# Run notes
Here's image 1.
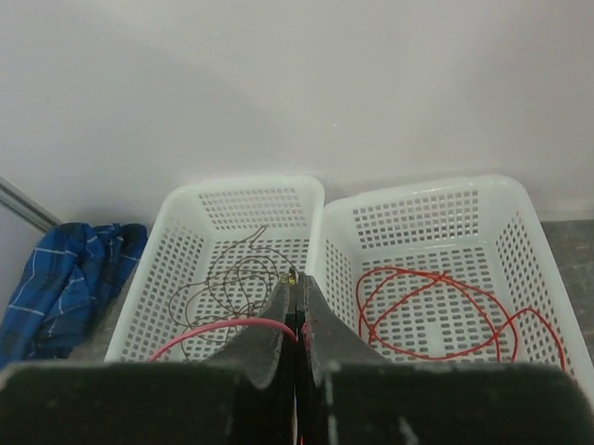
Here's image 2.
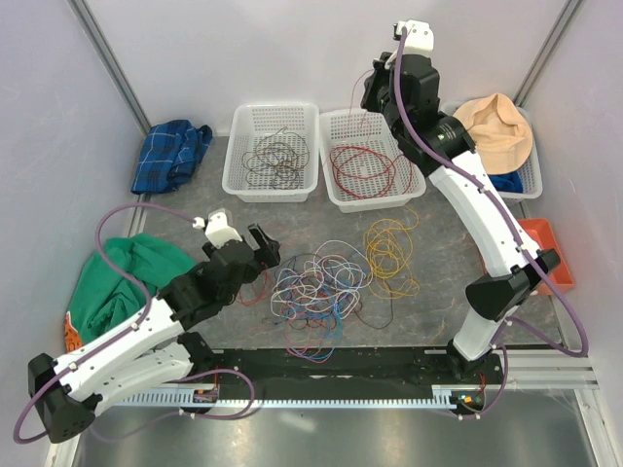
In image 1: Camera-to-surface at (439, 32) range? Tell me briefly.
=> Looks like 40.3 cm.
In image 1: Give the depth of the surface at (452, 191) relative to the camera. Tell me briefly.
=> Maybe 54.5 cm.
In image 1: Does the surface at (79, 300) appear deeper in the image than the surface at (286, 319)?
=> yes
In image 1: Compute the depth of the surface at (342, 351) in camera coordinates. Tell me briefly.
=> About 8.2 cm.
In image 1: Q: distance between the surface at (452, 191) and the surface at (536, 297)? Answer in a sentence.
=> That's roughly 16.0 cm.
